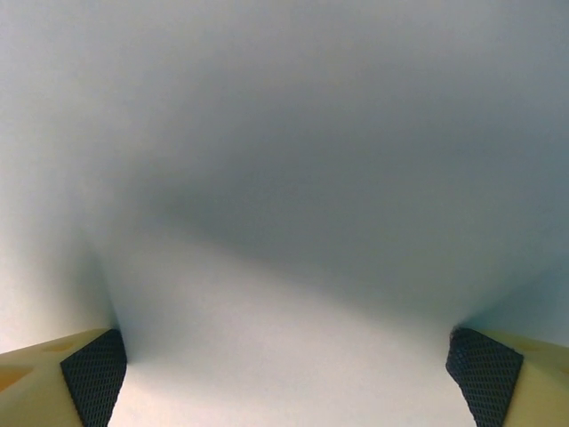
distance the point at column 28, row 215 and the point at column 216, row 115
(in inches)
2.0
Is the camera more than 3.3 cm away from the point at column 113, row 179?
Yes
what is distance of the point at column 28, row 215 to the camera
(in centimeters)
8.0
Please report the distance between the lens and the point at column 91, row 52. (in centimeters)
6.7
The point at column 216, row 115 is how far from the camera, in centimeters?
7.1
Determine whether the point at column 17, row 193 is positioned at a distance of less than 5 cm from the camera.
No
